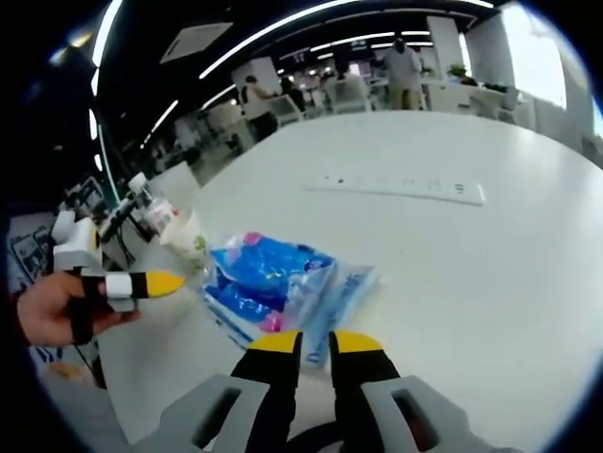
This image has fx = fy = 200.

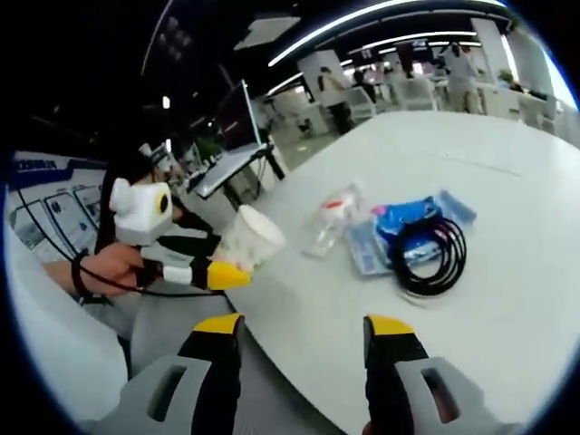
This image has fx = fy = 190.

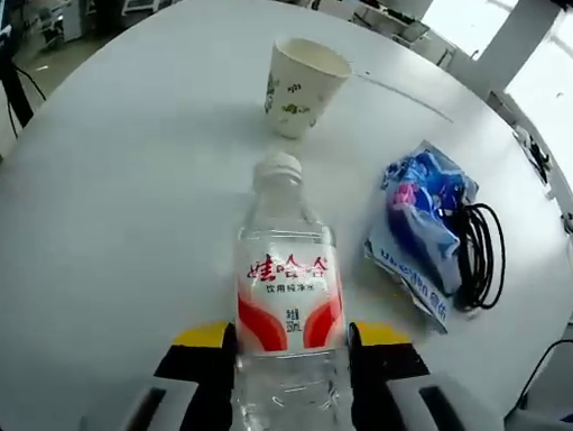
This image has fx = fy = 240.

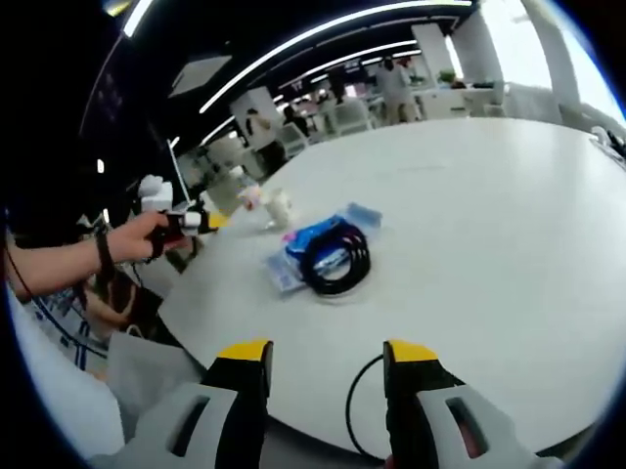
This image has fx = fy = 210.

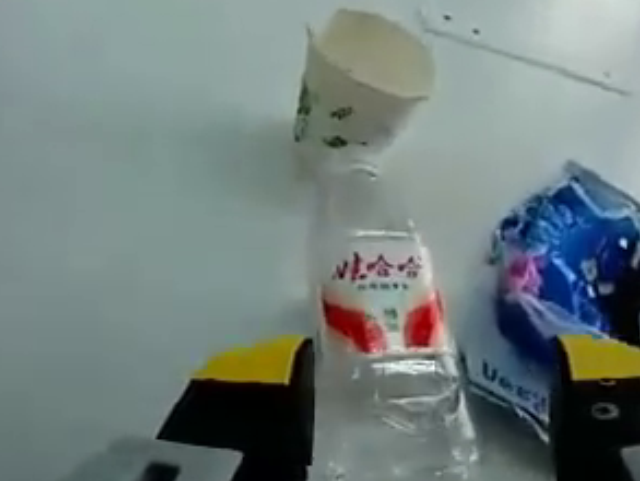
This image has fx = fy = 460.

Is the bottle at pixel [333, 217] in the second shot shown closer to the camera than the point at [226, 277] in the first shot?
No.

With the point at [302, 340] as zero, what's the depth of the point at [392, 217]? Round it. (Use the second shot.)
2 in.

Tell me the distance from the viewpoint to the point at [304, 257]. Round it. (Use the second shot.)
14 in.

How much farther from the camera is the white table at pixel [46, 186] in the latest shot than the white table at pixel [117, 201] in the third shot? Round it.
3 in.

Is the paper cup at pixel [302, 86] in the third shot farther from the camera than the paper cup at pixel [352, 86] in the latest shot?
No.

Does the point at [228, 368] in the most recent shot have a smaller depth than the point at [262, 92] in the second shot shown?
Yes.

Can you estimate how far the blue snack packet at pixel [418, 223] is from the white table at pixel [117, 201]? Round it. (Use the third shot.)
9 in.

